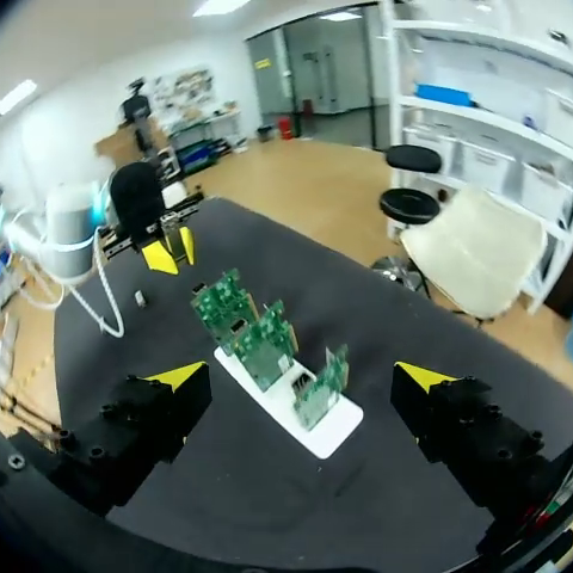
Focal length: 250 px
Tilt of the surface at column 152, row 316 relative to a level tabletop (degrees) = 0
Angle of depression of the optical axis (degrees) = 46
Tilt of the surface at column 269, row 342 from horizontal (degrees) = 89
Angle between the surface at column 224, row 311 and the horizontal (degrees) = 88
